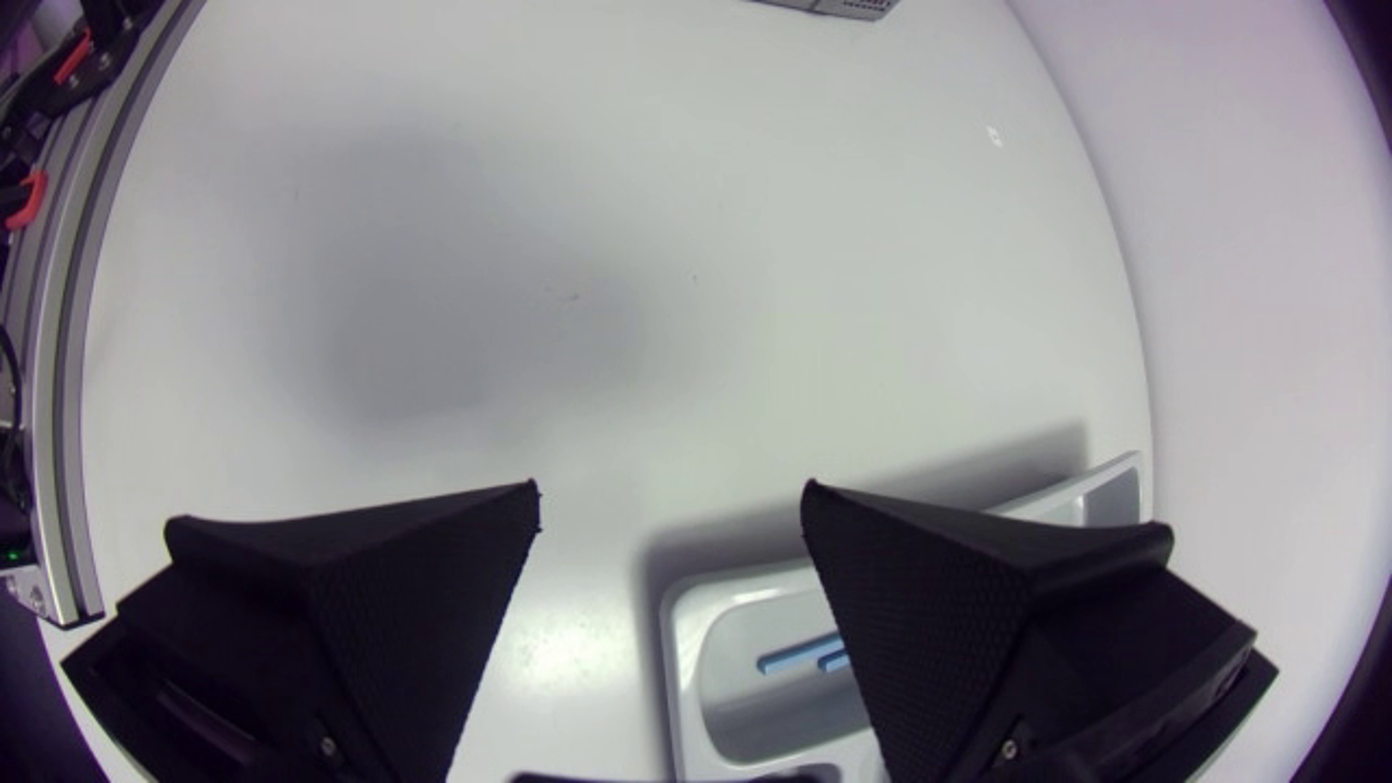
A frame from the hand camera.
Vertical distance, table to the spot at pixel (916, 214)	0.0 cm
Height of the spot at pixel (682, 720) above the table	3.0 cm
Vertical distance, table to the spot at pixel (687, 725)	3.0 cm
